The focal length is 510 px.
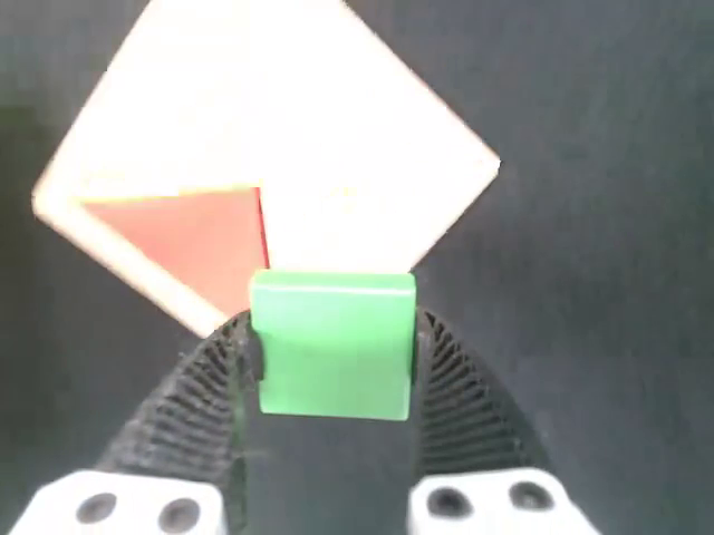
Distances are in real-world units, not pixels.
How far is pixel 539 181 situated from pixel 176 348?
158mm

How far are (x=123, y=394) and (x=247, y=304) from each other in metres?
0.072

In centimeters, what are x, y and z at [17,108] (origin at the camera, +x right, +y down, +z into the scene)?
(-11.9, -5.4, 18.0)

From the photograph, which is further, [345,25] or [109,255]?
[109,255]

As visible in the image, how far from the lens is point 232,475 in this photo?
0.266 ft

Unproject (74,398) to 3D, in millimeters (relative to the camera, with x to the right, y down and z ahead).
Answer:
(-119, 60, 219)

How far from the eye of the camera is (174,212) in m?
0.188

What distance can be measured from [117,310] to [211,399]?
0.426ft

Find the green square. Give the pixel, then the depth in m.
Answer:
[330,354], 0.121 m

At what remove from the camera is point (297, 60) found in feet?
0.569

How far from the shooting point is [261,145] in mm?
183

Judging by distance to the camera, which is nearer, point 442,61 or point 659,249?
point 442,61

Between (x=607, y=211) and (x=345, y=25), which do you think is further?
(x=607, y=211)

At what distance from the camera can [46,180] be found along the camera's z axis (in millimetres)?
186

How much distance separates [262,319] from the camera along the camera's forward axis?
12.0 centimetres

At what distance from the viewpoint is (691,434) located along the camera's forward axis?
0.725 ft

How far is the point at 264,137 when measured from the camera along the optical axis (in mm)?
182

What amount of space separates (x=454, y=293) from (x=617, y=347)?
0.235 ft
